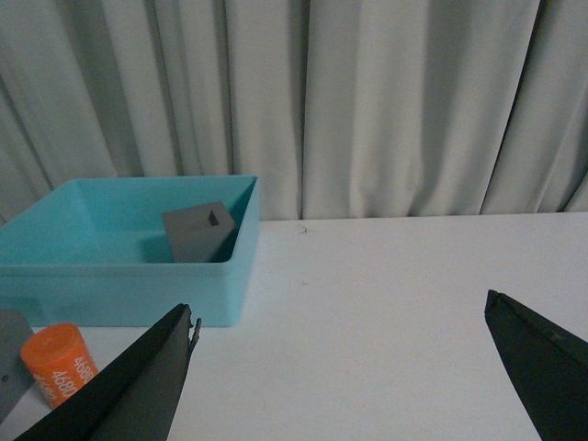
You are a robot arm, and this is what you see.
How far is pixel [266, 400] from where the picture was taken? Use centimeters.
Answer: About 36.6 cm.
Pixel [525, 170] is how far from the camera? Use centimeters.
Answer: About 61.0 cm from the camera.
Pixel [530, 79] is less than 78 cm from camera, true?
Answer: yes
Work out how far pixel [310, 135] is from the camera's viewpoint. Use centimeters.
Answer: It's 56.8 cm away.
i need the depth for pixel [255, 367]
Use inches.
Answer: Looks like 15.7 in.
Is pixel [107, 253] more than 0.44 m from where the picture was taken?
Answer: yes
